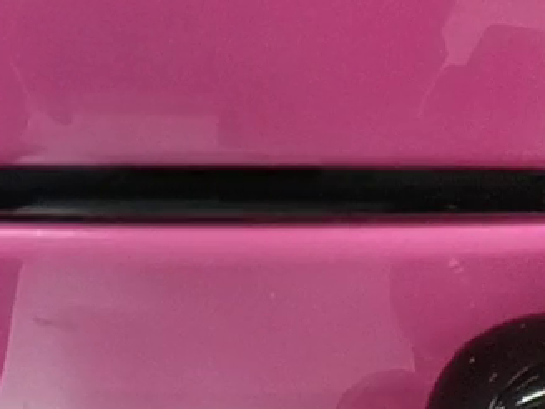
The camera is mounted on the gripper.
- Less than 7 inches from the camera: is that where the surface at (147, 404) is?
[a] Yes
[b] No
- a
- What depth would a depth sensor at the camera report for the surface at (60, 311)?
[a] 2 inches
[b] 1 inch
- a
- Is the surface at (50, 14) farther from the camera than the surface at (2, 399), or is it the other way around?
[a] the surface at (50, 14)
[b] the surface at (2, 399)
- b
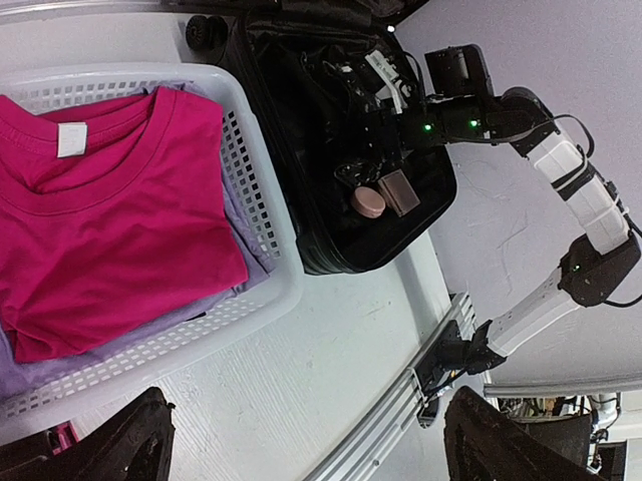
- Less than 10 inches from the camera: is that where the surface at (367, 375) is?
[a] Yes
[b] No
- b
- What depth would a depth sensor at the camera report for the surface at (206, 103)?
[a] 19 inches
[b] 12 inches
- b
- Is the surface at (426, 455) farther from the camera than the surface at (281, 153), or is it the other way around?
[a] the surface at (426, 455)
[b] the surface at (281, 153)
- a
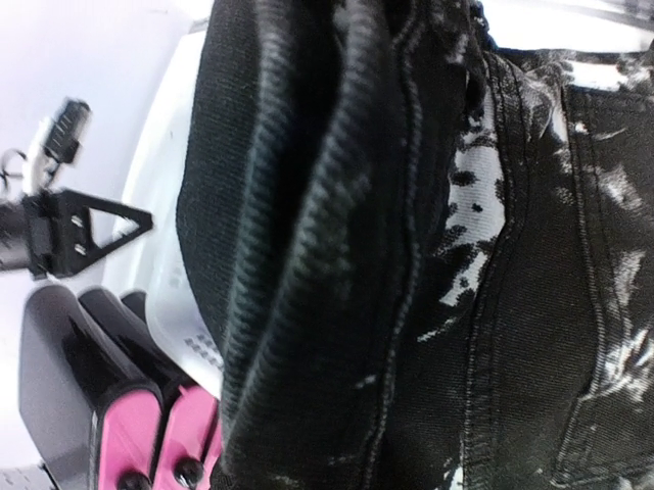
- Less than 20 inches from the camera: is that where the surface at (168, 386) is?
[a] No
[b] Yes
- b
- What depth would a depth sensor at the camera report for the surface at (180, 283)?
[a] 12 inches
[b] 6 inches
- a
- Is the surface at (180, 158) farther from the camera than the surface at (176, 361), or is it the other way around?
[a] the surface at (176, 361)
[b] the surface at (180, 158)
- b
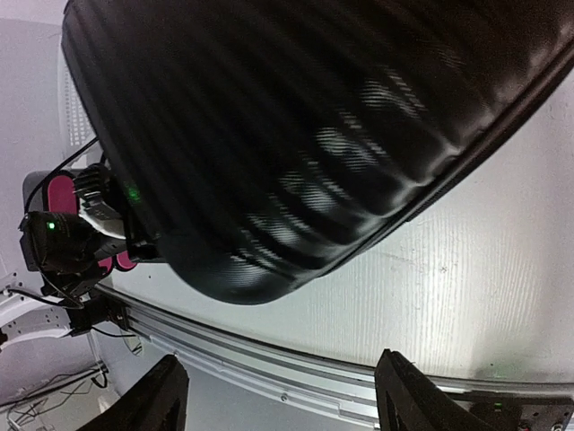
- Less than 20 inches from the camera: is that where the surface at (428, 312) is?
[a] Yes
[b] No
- a
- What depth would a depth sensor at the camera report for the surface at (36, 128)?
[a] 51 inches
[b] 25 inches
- b
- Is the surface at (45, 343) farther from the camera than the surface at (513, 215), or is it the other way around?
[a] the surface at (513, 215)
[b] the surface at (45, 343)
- b
